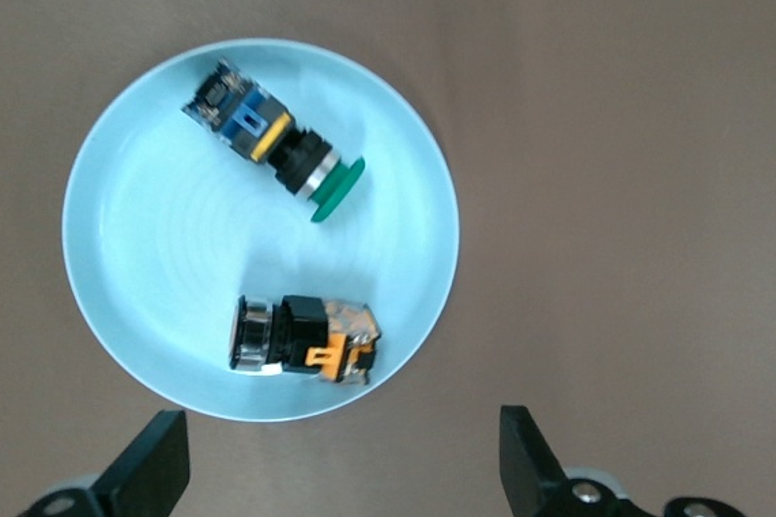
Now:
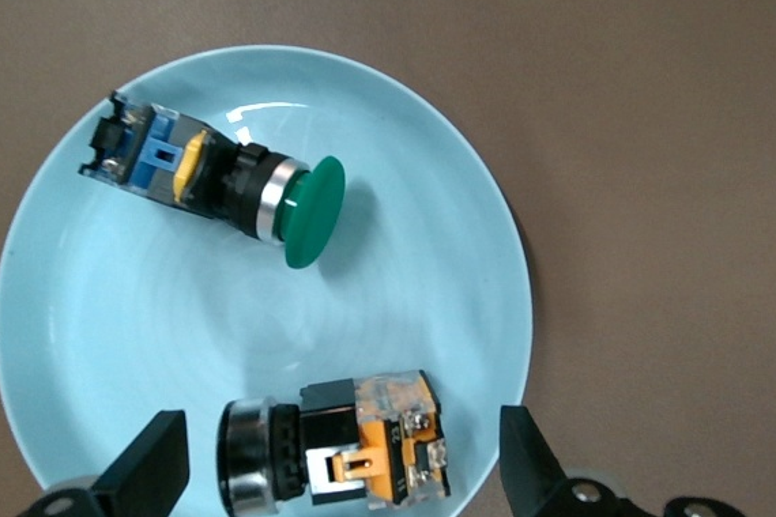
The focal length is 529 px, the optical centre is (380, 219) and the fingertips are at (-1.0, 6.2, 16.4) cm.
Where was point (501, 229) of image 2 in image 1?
[448, 234]
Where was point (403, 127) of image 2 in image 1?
[409, 145]
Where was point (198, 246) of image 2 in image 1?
[234, 175]
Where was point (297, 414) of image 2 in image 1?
[290, 315]
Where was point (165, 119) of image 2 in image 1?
[258, 93]
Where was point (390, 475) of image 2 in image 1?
[338, 366]
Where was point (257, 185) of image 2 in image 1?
[310, 166]
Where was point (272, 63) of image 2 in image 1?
[335, 68]
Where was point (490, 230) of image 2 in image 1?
[440, 232]
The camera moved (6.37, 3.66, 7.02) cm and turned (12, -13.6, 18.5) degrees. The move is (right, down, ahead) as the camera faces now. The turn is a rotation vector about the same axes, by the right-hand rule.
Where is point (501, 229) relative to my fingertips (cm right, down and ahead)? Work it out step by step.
Same point in image 1: (448, 234)
Lens distortion: small
Corrected for the turn = (448, 234) rotated by (-12, 13.6, -18.5) degrees = (604, 304)
Shift in x = 604 - 501 = 103 px
Pixels from centre = 604 - 380 = 224 px
Depth = (focal length * move right - pixels from centre * move ahead) / shift = (529 * 6.37 - 224 * 7.02) / 103 = (3369.73 - 1572.48) / 103 = 1797.25 / 103 = 17.4 cm
Right of the camera = (x - centre x) * depth / focal length = (501 - 380) * 17.4 / 529 = 4.0 cm
Down from the camera = (y - centre y) * depth / focal length = (229 - 219) * 17.4 / 529 = 0.3 cm
Offset = (right, down, depth) - fingertips = (4.0, 0.3, 17.4) - (-1.0, 6.2, 16.4) = (5.0, -5.9, 1.0) cm
Would closing now pinch that exact spot? no
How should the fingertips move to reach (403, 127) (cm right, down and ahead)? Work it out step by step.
Same point in image 1: (409, 145)
Lens distortion: small
Corrected for the turn = (409, 145) rotated by (-12, 13.6, -18.5) degrees = (528, 228)
Shift in x = 528 - 403 = 125 px
Pixels from centre = 528 - 380 = 148 px
Depth = (focal length * move right - pixels from centre * move ahead) / shift = (529 * 6.37 - 148 * 7.02) / 125 = (3369.73 - 1038.96) / 125 = 2330.77 / 125 = 18.6 cm
Right of the camera = (x - centre x) * depth / focal length = (403 - 380) * 18.6 / 529 = 0.8 cm
Down from the camera = (y - centre y) * depth / focal length = (127 - 219) * 18.6 / 529 = -3.2 cm
Offset = (right, down, depth) - fingertips = (0.8, -3.2, 18.6) - (-1.0, 6.2, 16.4) = (1.8, -9.4, 2.2) cm
Would closing now pinch that exact spot? no
